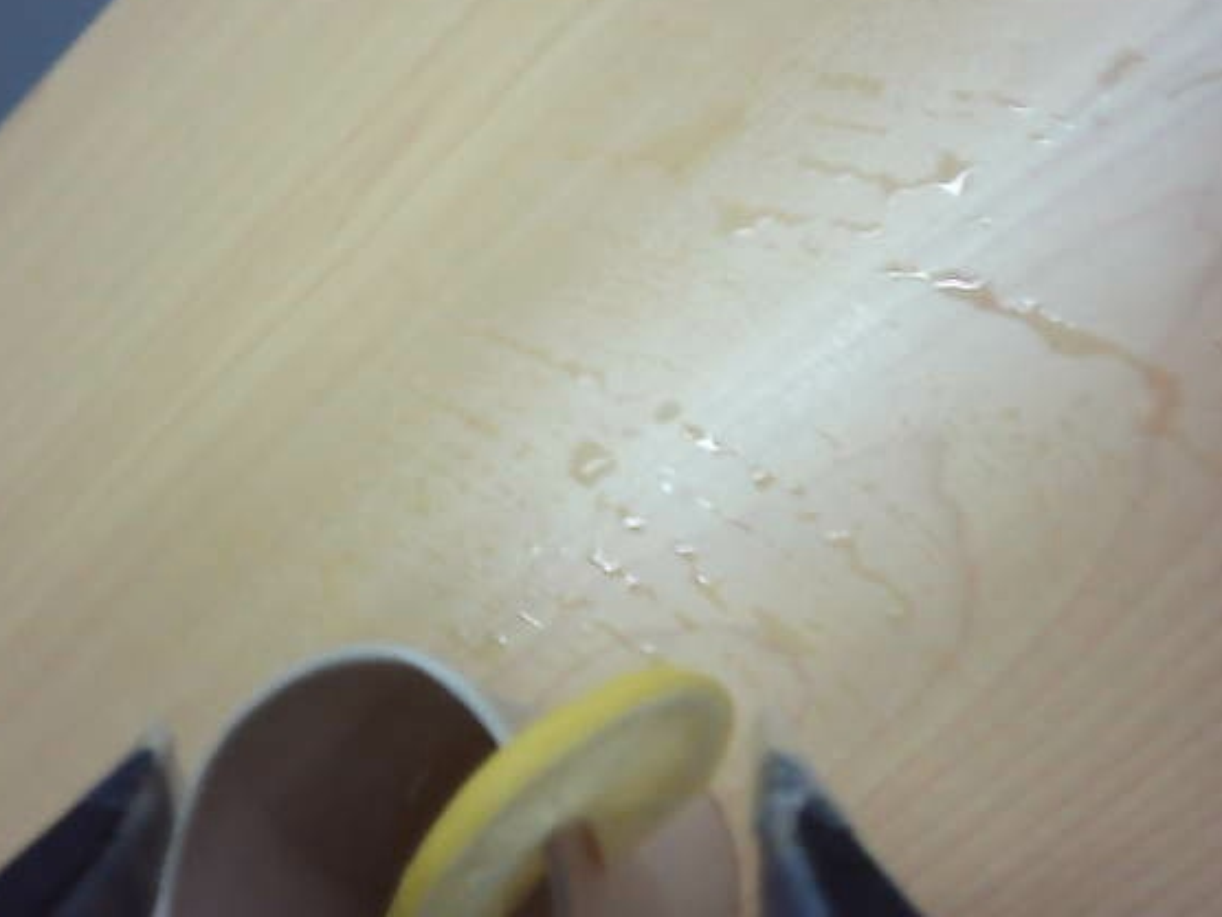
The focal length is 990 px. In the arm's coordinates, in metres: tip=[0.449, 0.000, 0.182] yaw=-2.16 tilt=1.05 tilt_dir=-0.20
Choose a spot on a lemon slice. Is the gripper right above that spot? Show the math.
Lemon slice: at (579, 783)
Where the gripper would land: (670, 812)
Offset right in the image ≈ -0.006 m
Offset up in the image ≈ 0.003 m
Image right, in the arm's axes = (cos(yaw), sin(yaw)) = (cos(-2.16), sin(-2.16)) = (-0.556, -0.831)
Image up, in the arm's axes = (-sin(yaw), cos(yaw)) = (0.831, -0.556)
Move = offset right * image right + offset up * image up = -0.006 * (-0.556, -0.831) + 0.003 * (0.831, -0.556) = (0.006, 0.003) m
Target = tip + move = (0.449, 0.000) + (0.006, 0.003) = (0.455, 0.003) m
Length of the move = sqrt(0.006^2 + 0.003^2) = 0.007 m
Lined up (within 0.02 m)? 0.007 < 0.02, so yes
